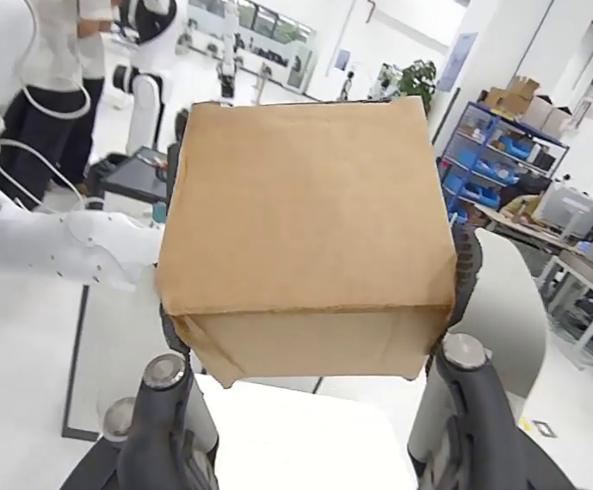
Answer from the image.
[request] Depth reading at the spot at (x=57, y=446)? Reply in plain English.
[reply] The camera is separated from the spot at (x=57, y=446) by 55.2 in.
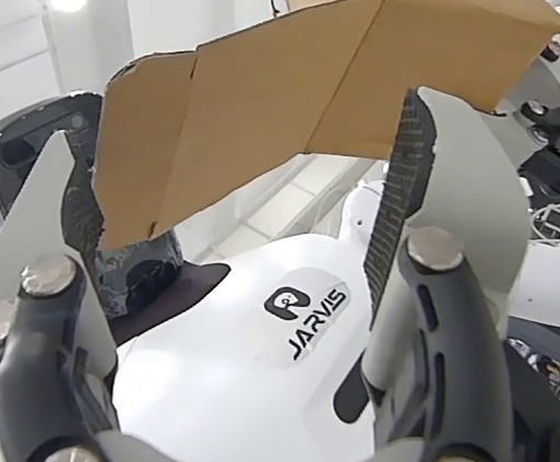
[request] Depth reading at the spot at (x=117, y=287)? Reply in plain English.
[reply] The camera is separated from the spot at (x=117, y=287) by 20.0 in.
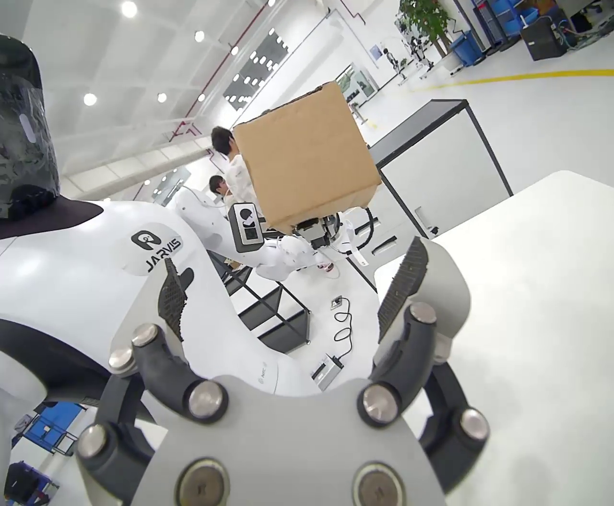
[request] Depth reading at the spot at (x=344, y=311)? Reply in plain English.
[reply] The camera is separated from the spot at (x=344, y=311) by 80.0 in.
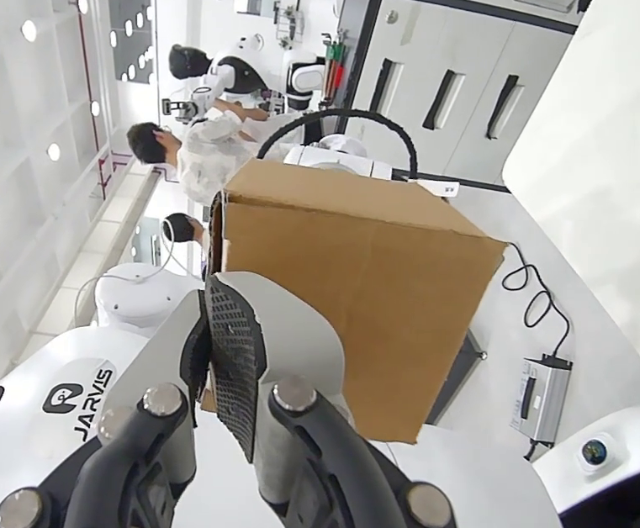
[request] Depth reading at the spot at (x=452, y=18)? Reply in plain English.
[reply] The camera is separated from the spot at (x=452, y=18) by 34.9 in.
